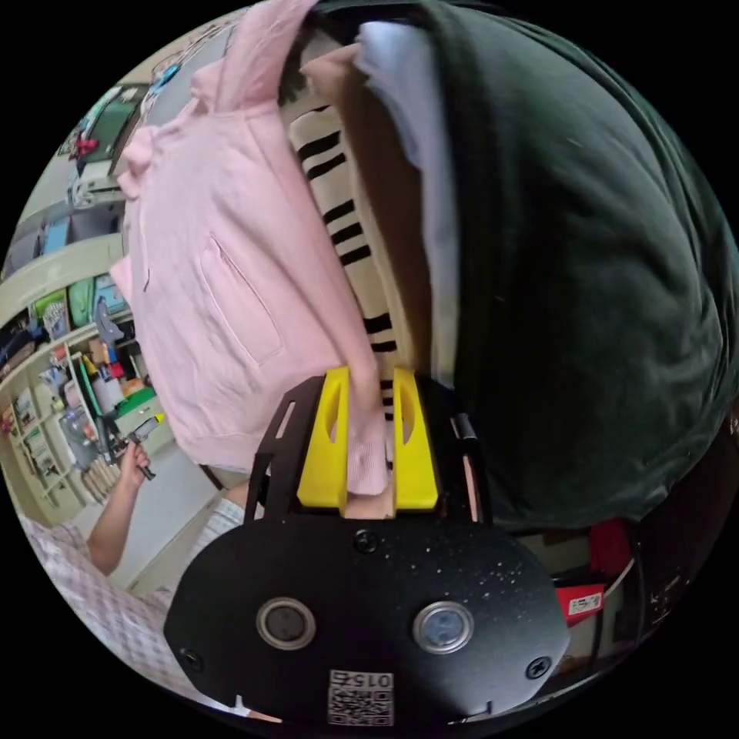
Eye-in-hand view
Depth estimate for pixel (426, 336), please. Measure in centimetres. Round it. 13
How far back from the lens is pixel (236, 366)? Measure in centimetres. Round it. 20
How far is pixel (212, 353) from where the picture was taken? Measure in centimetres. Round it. 20
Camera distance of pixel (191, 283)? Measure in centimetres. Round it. 17
